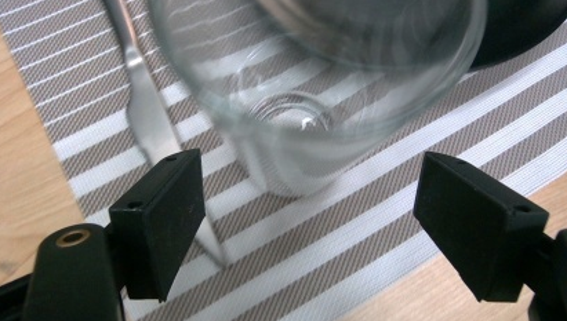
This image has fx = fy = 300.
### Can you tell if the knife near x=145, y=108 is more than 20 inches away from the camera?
nope

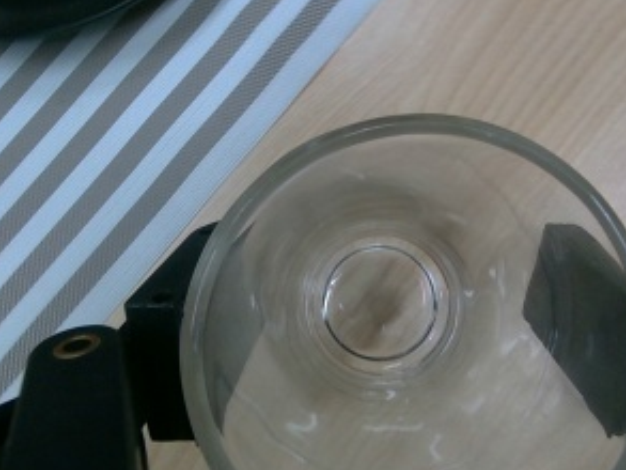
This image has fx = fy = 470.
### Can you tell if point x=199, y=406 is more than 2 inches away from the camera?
yep

